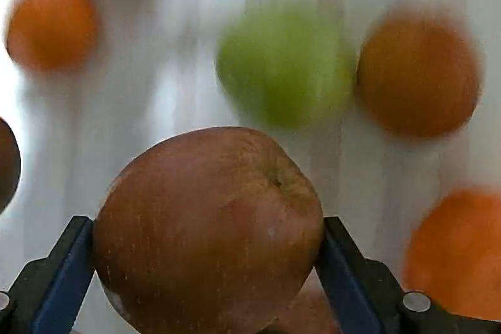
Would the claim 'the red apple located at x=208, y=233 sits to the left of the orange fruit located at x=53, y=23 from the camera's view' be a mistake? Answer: yes
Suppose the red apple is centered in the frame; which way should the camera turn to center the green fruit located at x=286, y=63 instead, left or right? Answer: right
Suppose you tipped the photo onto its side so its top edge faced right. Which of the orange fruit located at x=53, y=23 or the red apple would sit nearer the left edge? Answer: the red apple
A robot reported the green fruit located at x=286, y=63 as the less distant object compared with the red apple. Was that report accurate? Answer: no
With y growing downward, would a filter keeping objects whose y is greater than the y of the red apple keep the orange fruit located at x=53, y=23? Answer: no
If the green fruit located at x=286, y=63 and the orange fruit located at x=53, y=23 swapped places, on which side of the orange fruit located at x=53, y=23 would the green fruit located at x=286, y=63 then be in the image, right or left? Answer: left
